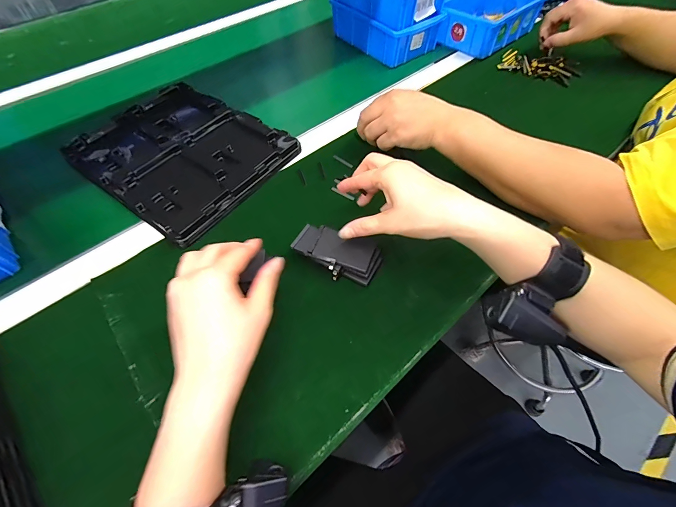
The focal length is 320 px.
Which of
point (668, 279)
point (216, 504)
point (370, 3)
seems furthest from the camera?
point (370, 3)

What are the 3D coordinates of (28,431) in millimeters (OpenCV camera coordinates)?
(-264, 152, 269)

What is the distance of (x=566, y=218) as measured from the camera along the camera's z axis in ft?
1.207

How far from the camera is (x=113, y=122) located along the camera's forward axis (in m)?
0.494

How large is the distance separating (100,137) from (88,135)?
0.019 m

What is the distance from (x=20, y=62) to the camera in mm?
649

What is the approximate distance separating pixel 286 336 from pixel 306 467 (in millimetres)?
109

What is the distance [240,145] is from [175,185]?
0.105 meters

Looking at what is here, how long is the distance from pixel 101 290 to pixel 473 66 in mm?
745

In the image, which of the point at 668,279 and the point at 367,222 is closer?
the point at 367,222

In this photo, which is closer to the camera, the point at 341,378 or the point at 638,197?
the point at 341,378

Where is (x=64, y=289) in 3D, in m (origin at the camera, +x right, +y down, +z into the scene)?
(-0.300, 0.040, 0.345)

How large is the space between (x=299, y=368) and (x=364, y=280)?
0.366 feet

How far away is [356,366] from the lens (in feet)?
0.984

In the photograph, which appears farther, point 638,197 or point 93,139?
point 93,139

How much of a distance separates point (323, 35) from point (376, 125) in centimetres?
41.4

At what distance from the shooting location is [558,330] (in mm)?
276

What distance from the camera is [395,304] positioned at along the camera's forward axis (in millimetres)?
333

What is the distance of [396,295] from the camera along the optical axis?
13.30 inches

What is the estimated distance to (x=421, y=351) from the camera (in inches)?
12.18

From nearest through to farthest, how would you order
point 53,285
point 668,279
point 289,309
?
point 289,309 < point 53,285 < point 668,279

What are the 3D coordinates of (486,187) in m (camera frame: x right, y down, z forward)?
(0.190, -0.084, 0.404)

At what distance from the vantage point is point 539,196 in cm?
36.7
